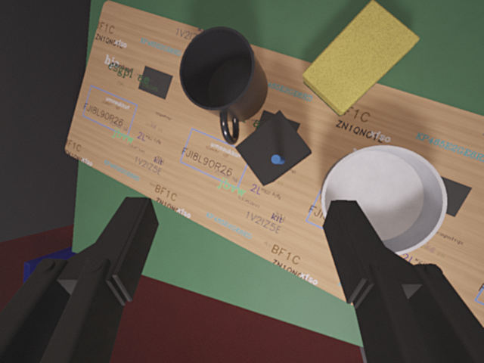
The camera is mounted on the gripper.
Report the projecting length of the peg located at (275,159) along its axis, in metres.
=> 0.040
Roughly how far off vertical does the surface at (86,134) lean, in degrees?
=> 90
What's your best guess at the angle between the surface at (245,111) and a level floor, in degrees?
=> 90
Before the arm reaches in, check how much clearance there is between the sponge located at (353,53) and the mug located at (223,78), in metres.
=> 0.048
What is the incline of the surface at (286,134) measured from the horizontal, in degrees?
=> 0
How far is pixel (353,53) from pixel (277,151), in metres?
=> 0.144
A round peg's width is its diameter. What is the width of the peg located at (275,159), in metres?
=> 0.008
